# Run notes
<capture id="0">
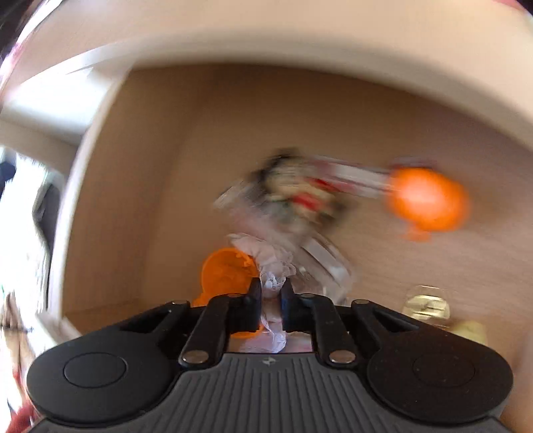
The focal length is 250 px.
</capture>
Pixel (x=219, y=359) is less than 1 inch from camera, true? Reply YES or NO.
NO.
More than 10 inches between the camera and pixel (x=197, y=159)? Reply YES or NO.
NO.
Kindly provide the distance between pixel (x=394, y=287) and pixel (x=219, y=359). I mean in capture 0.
Close to 5.8 inches.
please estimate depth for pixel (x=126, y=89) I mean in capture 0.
Pixel (x=126, y=89) sits about 5.4 inches away.
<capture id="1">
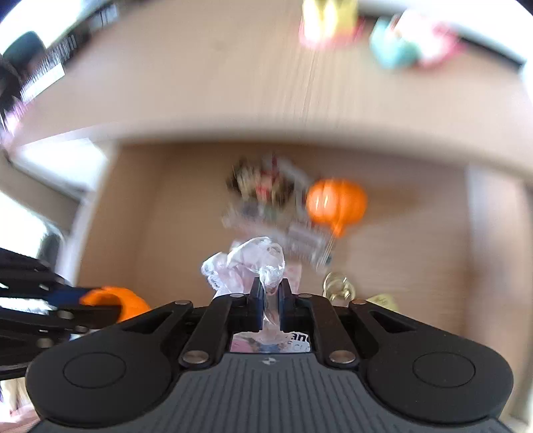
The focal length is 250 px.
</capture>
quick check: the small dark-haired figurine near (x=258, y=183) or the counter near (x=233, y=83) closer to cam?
Closer: the counter
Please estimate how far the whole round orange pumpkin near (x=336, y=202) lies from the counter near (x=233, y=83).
Somewhere around 5.3 inches.
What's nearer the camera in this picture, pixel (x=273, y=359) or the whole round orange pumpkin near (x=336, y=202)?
Pixel (x=273, y=359), by the look of it.
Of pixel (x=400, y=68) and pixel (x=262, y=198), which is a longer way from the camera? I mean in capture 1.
Pixel (x=262, y=198) sits farther back.
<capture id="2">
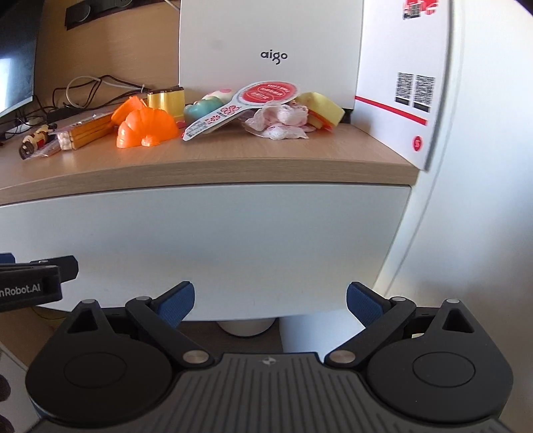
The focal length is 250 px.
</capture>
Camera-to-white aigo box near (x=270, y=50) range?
It's about 8.7 inches away.
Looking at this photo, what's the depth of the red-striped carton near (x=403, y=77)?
Approximately 6.6 inches.
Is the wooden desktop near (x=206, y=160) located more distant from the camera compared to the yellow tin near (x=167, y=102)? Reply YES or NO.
NO.
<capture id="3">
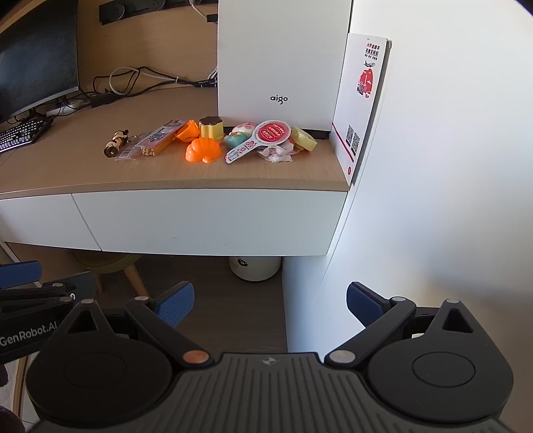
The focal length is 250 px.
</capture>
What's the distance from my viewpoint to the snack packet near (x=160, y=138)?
The depth is 15.1 inches.
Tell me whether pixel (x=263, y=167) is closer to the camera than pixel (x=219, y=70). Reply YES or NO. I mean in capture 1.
NO.
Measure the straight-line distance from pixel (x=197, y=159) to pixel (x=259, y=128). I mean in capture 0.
roughly 2.3 inches
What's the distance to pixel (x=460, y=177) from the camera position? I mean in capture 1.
That's 8.8 inches.
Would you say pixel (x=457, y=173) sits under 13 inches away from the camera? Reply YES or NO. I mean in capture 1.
YES.
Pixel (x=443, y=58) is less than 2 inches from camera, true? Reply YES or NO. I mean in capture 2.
NO.
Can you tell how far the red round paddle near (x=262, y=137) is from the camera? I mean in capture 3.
It's about 14.7 inches away.
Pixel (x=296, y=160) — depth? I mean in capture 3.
15.3 inches.
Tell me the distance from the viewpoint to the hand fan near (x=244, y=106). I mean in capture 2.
It's about 7.4 inches away.
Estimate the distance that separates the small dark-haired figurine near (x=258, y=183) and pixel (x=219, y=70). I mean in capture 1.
Roughly 5.2 inches in a straight line.
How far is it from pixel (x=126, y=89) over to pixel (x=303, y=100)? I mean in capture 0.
5.6 inches or so.
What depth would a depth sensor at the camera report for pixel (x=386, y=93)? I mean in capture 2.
About 7.8 inches.
